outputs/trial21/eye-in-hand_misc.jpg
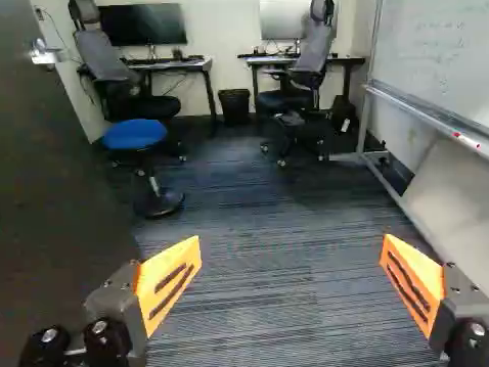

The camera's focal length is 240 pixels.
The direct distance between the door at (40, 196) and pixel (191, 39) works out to 2.89 metres.
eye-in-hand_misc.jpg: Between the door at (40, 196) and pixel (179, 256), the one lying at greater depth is the door at (40, 196).
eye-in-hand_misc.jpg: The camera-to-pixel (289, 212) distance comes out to 1.59 metres.
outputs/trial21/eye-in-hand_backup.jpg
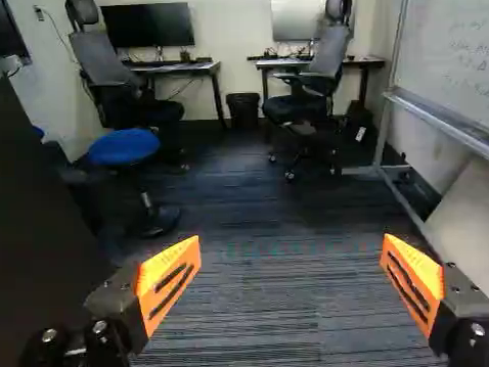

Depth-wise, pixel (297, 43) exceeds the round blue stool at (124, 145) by 1.31 metres.
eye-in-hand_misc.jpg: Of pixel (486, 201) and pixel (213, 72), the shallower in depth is pixel (486, 201).
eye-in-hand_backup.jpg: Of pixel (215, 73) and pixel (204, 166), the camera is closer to pixel (204, 166).
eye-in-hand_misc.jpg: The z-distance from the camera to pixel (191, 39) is 2.93 metres.
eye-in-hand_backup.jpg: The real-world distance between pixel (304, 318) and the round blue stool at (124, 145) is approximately 1.18 metres.
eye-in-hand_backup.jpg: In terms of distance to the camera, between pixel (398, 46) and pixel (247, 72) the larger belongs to pixel (247, 72).
